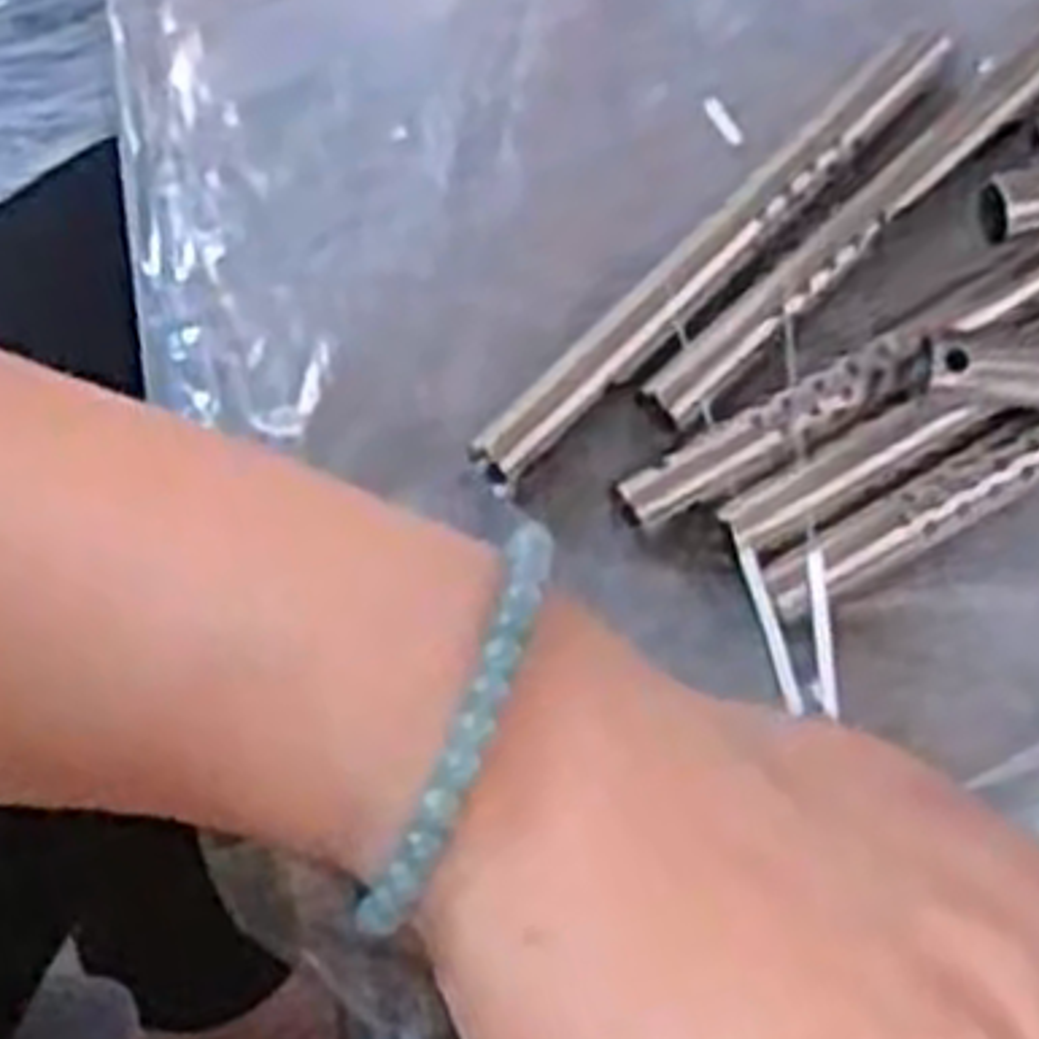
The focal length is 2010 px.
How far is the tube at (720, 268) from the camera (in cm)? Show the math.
Edges: (484, 478), (948, 38)
Physical span ≈ 10.8 cm
Span in the image = √((948 − 484)² + (478 − 38)²) = 639 px
Depth = focal length × physical span ÷ span in the image = 2010 × 10.8 ÷ 639 = 34.0 cm
